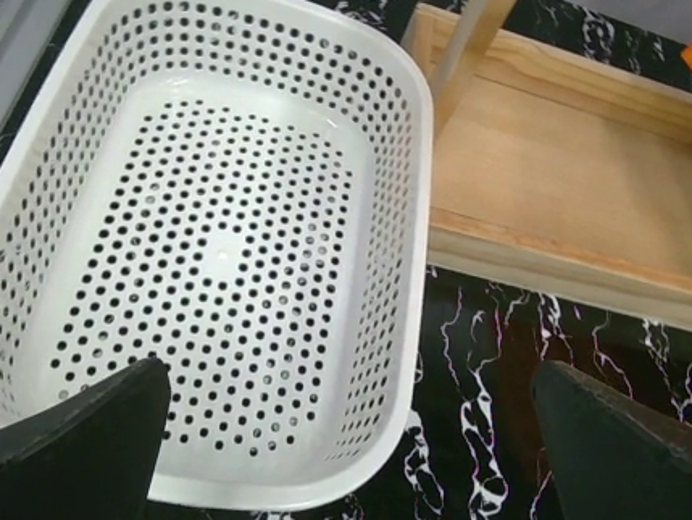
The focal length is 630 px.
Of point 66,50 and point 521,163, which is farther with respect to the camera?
point 521,163

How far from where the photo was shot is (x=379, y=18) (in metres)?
0.63

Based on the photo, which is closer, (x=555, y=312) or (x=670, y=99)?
(x=555, y=312)

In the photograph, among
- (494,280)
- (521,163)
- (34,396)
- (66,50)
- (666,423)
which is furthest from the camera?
(521,163)

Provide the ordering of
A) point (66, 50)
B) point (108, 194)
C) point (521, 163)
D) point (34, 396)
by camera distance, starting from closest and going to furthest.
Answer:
1. point (34, 396)
2. point (66, 50)
3. point (108, 194)
4. point (521, 163)

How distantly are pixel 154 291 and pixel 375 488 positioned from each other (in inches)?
7.70

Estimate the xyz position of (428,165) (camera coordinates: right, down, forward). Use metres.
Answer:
(0.055, -0.063, 0.425)

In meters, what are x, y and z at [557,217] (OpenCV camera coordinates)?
(0.186, -0.037, 0.550)

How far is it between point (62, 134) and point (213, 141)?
124 mm

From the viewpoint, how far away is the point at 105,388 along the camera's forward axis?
12.0cm

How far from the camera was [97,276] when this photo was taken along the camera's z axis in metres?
0.42

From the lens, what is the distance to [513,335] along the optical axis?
0.48 metres

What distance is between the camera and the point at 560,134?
0.60m

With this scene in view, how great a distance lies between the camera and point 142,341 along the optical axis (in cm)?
40.3

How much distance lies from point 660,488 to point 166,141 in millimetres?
453

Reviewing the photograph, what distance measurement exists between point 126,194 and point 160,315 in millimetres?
97

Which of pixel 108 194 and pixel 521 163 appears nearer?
pixel 108 194

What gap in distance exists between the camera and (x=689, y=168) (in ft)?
2.06

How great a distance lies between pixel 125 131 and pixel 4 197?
15.0cm

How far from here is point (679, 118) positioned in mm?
624

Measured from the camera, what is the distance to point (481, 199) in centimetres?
53.7

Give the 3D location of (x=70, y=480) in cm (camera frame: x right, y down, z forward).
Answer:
(-4.3, 3.4, 9.7)

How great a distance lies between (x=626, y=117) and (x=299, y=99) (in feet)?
1.11
